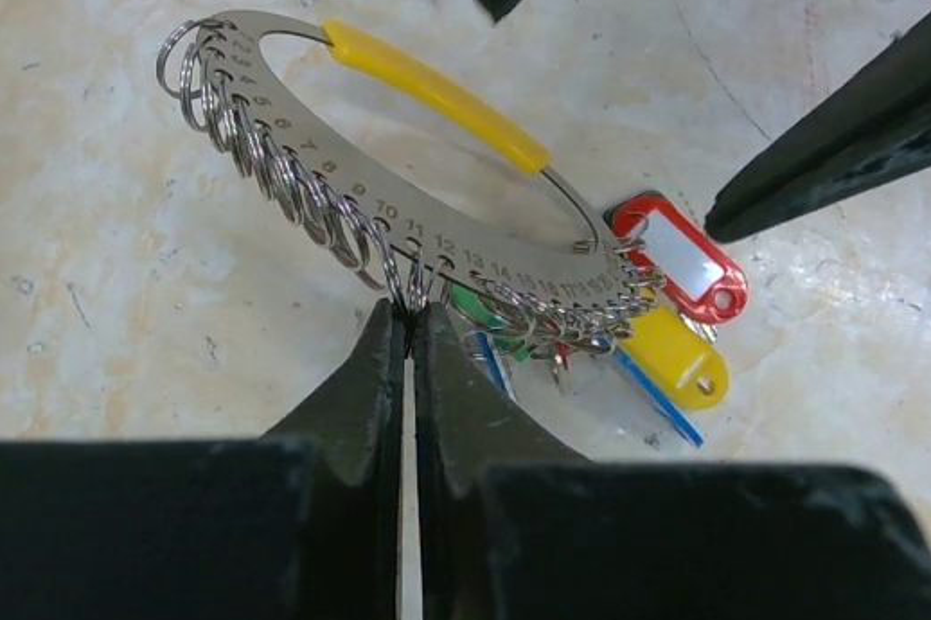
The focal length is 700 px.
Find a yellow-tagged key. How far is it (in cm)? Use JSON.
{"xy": [682, 363], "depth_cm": 21.5}
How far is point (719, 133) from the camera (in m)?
0.23
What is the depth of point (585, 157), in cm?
24.1
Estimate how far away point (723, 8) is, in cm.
24.5
